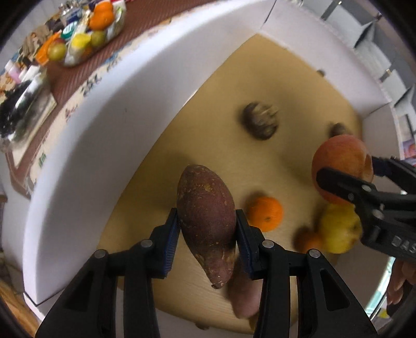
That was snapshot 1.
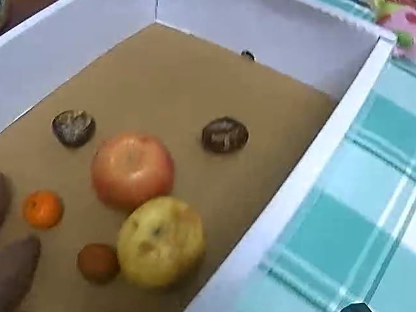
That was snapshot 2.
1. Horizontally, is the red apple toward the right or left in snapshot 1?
right
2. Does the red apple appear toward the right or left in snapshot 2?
left
